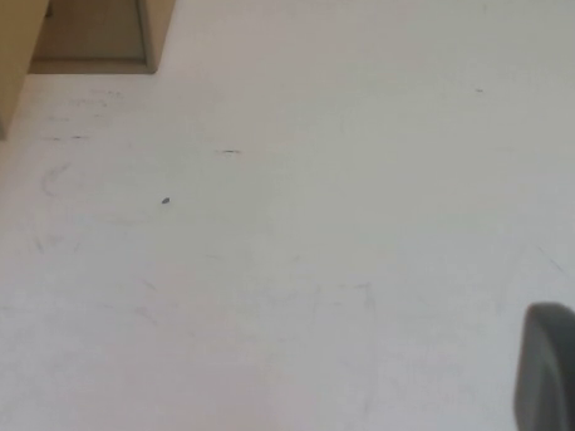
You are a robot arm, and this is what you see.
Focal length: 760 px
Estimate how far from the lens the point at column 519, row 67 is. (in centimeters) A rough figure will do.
approx. 44 centimeters
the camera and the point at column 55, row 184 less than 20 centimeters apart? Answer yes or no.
no
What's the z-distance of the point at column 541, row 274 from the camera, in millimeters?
approx. 311 millimeters
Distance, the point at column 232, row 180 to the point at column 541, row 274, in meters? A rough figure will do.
approx. 0.14 meters
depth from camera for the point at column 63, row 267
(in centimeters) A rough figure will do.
approx. 32 centimeters
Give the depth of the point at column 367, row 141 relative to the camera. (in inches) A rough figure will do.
approx. 15 inches
